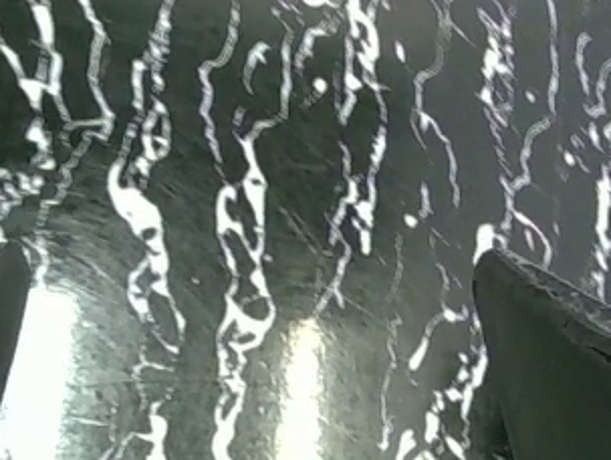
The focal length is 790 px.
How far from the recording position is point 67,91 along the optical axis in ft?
1.121

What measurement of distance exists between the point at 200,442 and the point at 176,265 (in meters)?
0.082

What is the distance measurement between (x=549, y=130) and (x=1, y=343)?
0.428m

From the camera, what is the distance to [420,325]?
0.438m

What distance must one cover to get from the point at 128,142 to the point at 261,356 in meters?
0.121

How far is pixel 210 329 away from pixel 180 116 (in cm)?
10.2

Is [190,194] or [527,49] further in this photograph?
[527,49]

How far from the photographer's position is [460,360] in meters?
0.452

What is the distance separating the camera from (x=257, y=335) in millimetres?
386

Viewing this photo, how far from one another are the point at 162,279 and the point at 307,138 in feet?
0.350

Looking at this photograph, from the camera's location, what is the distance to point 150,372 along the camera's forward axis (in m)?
0.357

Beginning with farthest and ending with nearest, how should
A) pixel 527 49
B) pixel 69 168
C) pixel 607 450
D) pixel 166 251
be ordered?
pixel 527 49 > pixel 166 251 > pixel 69 168 > pixel 607 450

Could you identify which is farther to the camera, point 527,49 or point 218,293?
point 527,49

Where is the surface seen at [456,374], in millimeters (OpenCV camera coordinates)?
(83, 79, 449)

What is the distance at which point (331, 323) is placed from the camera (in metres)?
0.408

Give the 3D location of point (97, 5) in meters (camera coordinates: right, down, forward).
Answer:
(-0.096, -0.103, 0.350)

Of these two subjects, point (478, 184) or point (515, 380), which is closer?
point (515, 380)

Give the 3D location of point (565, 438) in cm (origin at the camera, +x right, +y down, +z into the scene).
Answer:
(3.5, 2.8, 11.2)

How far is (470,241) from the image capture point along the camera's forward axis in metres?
0.460

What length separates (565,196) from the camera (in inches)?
19.84

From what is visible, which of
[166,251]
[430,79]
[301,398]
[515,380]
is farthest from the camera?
[430,79]

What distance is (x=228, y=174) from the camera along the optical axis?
0.382m
